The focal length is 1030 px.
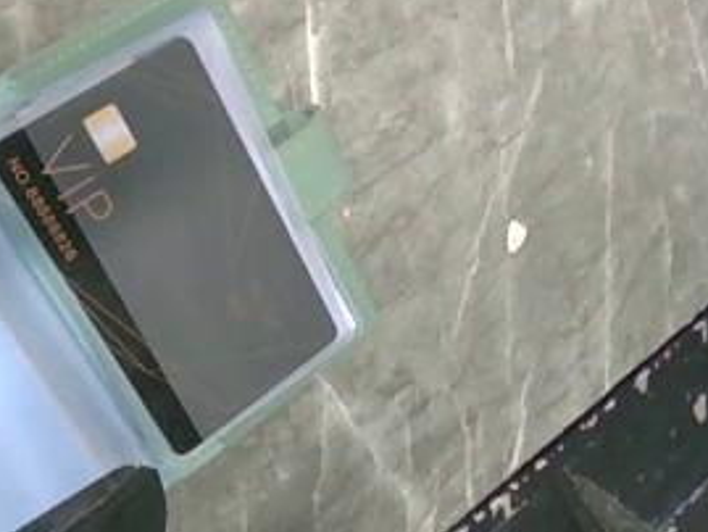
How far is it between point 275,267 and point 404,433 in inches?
3.04

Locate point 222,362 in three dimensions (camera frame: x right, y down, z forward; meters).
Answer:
(-0.032, 0.024, 0.256)

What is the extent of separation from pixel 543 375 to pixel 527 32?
0.112 metres

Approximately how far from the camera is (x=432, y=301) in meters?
0.315

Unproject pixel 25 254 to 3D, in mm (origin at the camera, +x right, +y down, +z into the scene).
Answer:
(-71, -2, 226)

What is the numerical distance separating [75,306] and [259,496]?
7.9cm

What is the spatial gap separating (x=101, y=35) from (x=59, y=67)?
13 millimetres

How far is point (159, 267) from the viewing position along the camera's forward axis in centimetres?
24.4

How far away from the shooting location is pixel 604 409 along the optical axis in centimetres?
36.9

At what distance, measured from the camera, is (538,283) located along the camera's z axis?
34.3cm

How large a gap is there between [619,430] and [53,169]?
23.3 cm

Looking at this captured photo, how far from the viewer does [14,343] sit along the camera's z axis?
227 mm

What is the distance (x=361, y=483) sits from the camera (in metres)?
0.301

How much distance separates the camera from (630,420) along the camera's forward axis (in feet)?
1.238

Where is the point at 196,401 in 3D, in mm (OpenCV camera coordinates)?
(-38, 34, 252)

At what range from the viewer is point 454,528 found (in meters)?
0.325

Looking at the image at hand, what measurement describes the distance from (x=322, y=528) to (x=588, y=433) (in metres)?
0.118

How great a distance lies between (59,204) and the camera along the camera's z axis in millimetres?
229
